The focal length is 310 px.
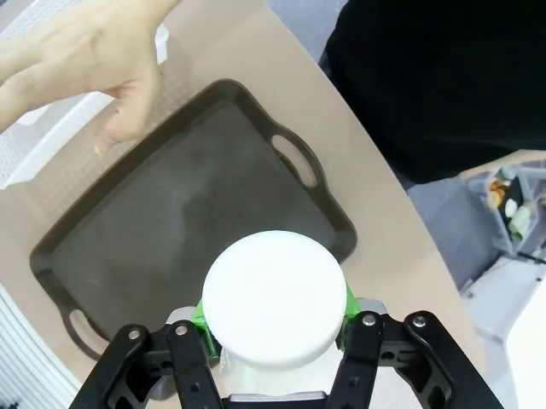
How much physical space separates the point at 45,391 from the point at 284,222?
52.8cm

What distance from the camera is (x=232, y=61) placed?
38.3 cm

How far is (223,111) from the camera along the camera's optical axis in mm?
383

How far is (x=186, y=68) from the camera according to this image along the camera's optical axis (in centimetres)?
37.4

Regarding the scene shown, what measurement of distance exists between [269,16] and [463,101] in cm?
28.8

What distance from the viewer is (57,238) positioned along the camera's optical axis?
0.35 m

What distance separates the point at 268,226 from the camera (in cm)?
40.5

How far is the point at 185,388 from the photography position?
7.5 cm

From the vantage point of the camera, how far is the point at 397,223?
0.44 metres

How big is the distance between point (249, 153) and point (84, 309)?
0.33m

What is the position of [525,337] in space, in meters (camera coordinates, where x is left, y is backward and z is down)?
(-0.647, -0.552, 0.326)

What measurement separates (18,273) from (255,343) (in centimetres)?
46.5

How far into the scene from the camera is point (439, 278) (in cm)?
46.3

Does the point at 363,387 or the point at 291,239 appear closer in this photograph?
the point at 363,387

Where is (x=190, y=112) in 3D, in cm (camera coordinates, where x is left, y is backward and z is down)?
(10.3, -36.2, -12.2)

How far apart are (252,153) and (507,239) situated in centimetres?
155.7

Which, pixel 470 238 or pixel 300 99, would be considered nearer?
pixel 300 99

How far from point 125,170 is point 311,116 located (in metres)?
0.26

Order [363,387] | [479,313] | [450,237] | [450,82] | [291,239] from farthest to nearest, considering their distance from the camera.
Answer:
[450,237], [479,313], [450,82], [291,239], [363,387]

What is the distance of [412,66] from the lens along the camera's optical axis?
0.31 m

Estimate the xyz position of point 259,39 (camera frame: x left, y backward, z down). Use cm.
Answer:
(1.9, -38.7, -23.9)

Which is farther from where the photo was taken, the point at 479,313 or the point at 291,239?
the point at 479,313

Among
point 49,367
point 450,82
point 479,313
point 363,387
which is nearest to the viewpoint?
point 363,387
